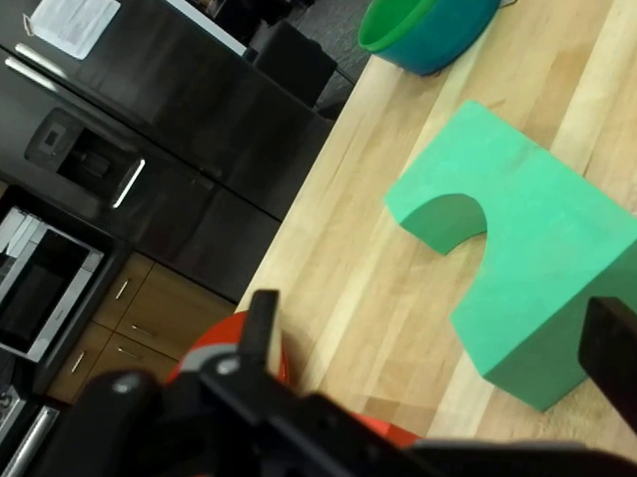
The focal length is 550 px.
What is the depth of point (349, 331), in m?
0.355
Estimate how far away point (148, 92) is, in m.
1.923
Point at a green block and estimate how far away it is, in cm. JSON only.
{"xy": [549, 237], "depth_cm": 20.4}
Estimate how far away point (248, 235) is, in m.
2.109
